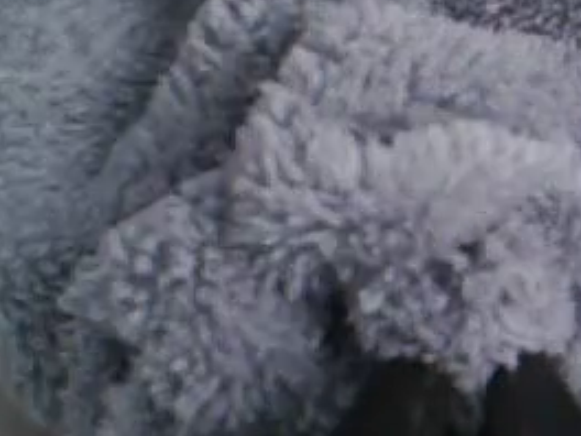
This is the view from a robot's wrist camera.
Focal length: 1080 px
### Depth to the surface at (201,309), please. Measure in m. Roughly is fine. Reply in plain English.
The surface at (201,309) appears at a camera distance of 0.11 metres.

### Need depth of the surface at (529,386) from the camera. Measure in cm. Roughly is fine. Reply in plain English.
The surface at (529,386) is at a depth of 10 centimetres.

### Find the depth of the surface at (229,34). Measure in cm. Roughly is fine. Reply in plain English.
The distance from the camera to the surface at (229,34) is 13 centimetres.

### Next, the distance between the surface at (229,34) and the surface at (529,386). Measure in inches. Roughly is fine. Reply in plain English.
Going straight from the surface at (229,34) to the surface at (529,386) covers 2 inches.

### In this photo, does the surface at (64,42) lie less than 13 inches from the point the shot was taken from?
yes

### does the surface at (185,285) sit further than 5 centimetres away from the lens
yes

